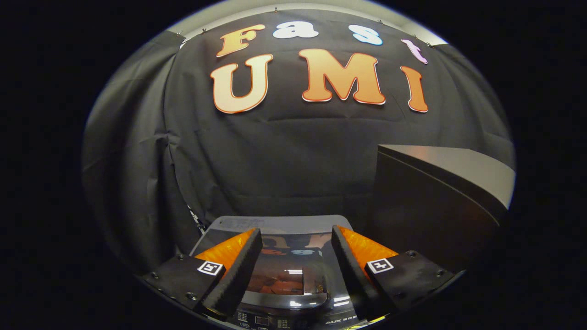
What's the distance to point <369, 133> from the camera position? (Unit: cm)
59.7
does point <389, 255> sit closer to the lens than point <219, 96> does
Answer yes or no.
yes
Is point <270, 152> out past 30cm from the camera? Answer yes or no.
yes
distance from camera to point <322, 132>? (Unit: cm)
61.1
